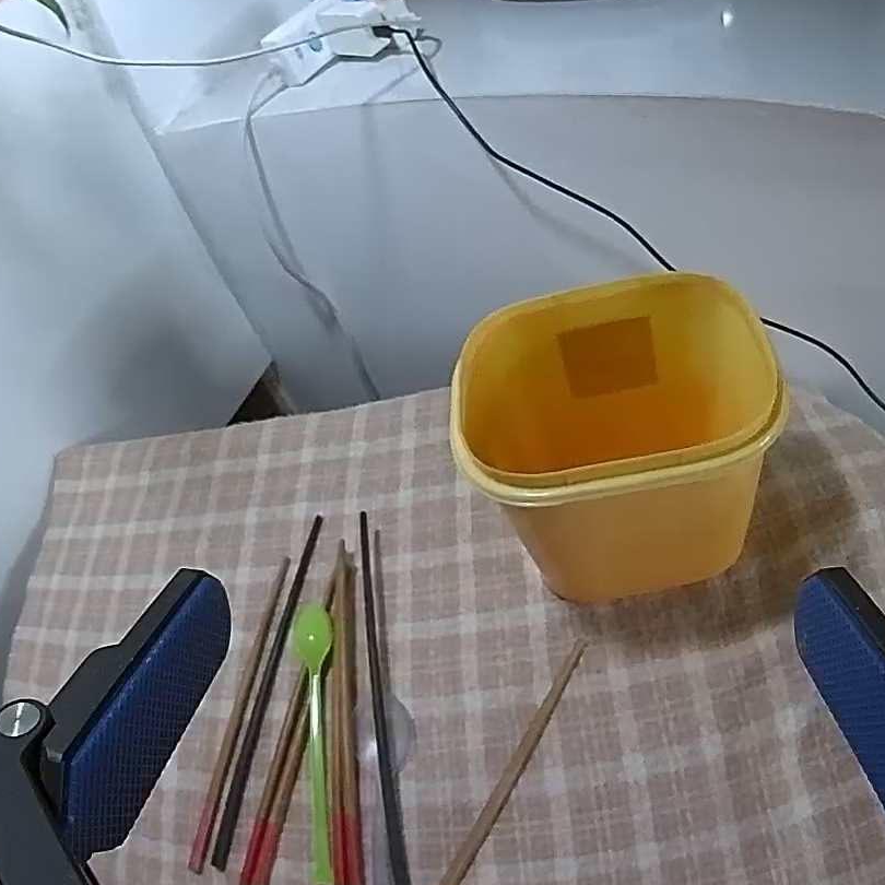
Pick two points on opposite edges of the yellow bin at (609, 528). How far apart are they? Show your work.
Actual size: about 13.7 cm
Edges: (462, 472), (788, 406)
Size in the image = sqrt((788 - 462)^2 + (472 - 406)^2) = 333 px
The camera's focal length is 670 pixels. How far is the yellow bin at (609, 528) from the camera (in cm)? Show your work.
Distance = focal length * actual size / size in the image = 670 * 13.7 / 333 = 27.6 cm
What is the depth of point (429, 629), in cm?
36.7
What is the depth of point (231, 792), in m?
0.305
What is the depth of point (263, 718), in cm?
34.1
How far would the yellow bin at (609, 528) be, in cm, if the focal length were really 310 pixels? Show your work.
Distance = focal length * actual size / size in the image = 310 * 13.7 / 333 = 12.8 cm
